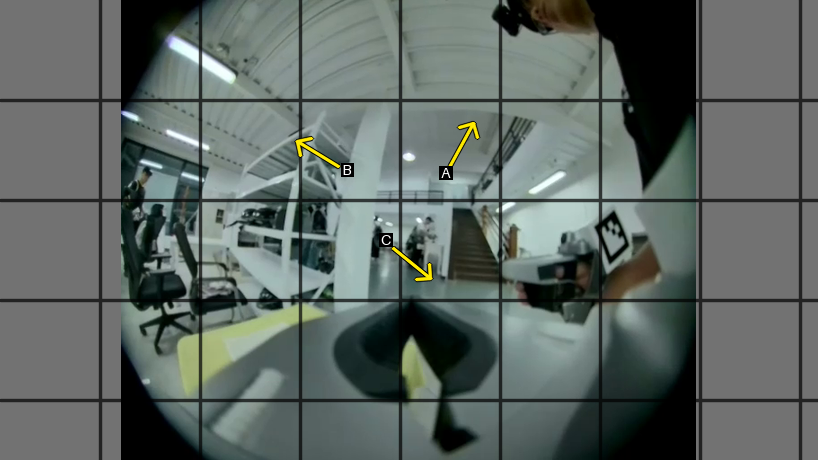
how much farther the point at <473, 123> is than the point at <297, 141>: 3.3 meters.
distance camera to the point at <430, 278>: 2.8 meters.
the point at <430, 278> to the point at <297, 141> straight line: 3.0 meters.
